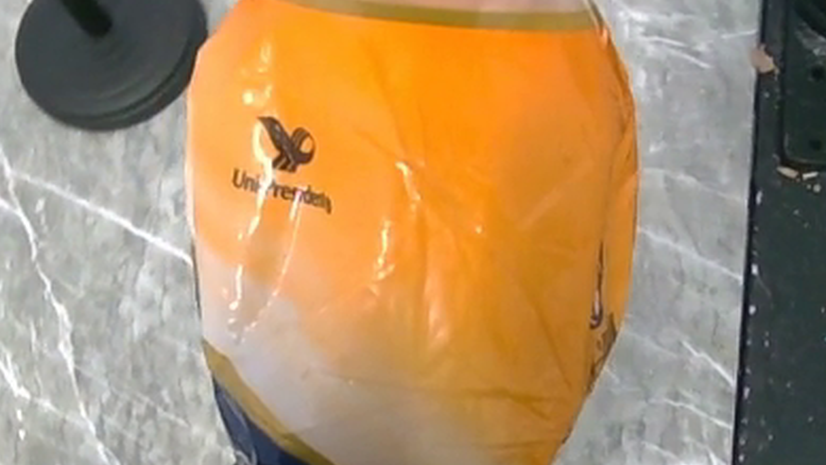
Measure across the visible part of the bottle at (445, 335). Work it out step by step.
Real span ≈ 4.4 cm
Opposite edges: (204, 335), (614, 335)
Span in pixels = 614 - 204 = 410 px
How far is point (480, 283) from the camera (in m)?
0.08
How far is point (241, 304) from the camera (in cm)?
8.3
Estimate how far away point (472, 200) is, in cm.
7.5
